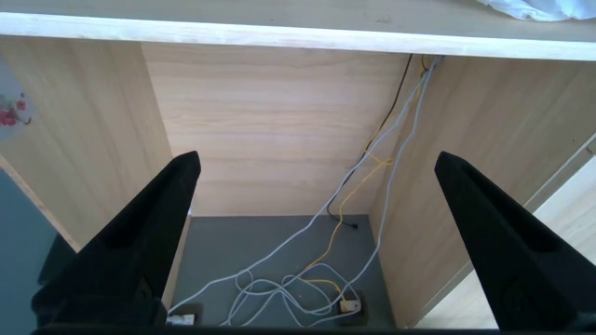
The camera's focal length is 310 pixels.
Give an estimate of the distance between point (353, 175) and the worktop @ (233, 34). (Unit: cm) Close to 89.4 cm.
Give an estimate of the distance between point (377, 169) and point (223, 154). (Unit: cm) Close to 53.2 cm.
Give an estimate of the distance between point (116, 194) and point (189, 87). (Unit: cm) Close to 34.7 cm.
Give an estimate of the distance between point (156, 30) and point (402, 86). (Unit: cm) Close to 73.9 cm.
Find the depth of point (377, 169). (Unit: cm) About 110.8 cm.
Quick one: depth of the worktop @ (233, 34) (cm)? Close to 28.0 cm.
